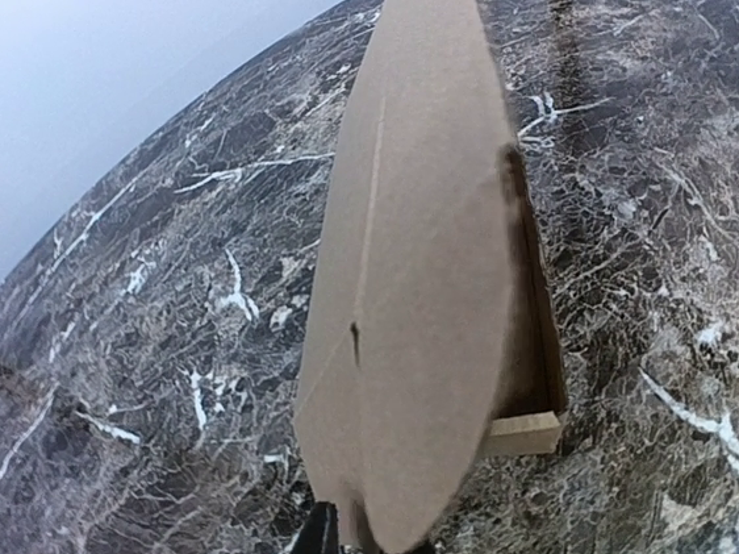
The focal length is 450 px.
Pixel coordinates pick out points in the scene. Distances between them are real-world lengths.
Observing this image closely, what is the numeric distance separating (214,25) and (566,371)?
21.11 inches

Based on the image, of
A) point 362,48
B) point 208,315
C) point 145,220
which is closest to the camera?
point 208,315

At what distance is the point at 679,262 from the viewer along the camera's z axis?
185mm

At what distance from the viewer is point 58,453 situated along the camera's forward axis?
0.267m

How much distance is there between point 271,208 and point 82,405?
0.209 m

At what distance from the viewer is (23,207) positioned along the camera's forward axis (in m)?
0.473

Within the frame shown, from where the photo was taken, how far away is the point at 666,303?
0.585ft

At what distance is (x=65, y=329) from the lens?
1.132 ft

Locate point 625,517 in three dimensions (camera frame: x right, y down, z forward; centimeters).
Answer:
(10.1, 9.3, 14.0)

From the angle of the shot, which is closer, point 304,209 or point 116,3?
point 304,209

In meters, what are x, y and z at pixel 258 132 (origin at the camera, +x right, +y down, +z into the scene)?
(-0.099, -0.130, 0.383)

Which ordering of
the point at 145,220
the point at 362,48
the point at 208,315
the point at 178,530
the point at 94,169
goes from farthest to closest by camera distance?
the point at 94,169 → the point at 362,48 → the point at 145,220 → the point at 208,315 → the point at 178,530

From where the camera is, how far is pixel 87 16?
38.9 cm

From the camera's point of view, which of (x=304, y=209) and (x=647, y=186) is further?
(x=304, y=209)

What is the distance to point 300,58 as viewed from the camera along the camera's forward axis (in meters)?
0.441

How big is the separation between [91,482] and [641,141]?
1.357 feet

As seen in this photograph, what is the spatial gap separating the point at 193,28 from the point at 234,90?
115 mm

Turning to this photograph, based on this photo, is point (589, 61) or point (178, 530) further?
point (589, 61)

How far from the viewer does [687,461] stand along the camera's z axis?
0.460ft

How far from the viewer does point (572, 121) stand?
0.844 feet

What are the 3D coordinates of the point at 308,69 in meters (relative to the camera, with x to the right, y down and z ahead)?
(-0.060, -0.209, 0.419)

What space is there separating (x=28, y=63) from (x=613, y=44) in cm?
59.9

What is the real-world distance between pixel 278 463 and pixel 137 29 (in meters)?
0.502
